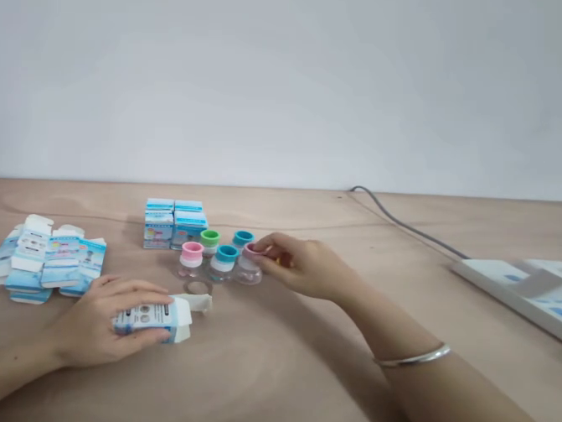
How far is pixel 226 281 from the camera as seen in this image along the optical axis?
381mm

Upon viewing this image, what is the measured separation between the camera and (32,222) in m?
0.287

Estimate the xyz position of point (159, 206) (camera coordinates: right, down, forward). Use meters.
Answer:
(-0.177, -0.008, 0.394)

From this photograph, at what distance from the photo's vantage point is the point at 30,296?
23.1 centimetres

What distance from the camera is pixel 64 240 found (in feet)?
0.990

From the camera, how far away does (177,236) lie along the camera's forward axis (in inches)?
15.45

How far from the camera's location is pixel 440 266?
577 mm

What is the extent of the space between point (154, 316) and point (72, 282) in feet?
0.375

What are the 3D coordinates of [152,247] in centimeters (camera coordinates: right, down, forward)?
(-18.6, 7.8, 38.8)

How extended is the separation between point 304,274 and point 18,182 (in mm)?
650

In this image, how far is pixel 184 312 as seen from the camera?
0.271 m

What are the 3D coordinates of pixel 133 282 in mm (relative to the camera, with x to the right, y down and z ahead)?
(-142, 101, 250)

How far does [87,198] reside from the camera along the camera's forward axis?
1.542 ft

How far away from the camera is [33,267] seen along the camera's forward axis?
0.239m
